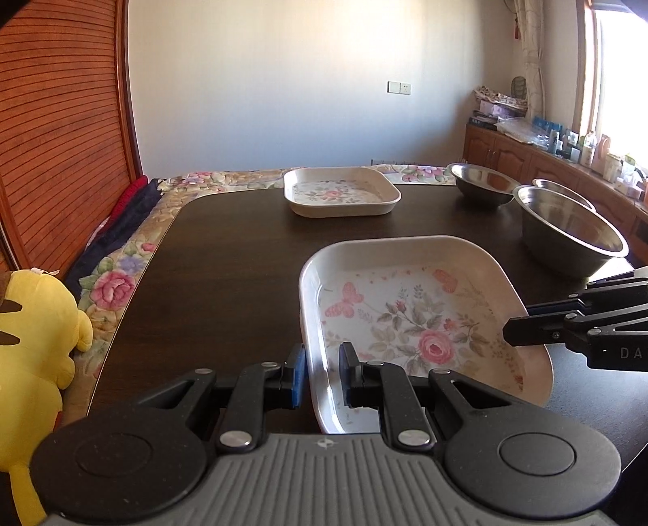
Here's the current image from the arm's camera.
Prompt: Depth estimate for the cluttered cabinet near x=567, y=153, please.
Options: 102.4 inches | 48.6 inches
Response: 48.6 inches

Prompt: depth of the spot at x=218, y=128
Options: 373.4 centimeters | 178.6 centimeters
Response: 178.6 centimeters

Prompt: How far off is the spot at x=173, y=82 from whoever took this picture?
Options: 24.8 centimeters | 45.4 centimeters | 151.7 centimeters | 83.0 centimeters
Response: 151.7 centimeters

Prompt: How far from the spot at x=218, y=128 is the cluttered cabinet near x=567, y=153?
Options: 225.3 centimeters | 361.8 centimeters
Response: 225.3 centimeters

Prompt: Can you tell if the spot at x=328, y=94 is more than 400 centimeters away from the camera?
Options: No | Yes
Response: No

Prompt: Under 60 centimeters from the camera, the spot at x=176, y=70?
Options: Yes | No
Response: No

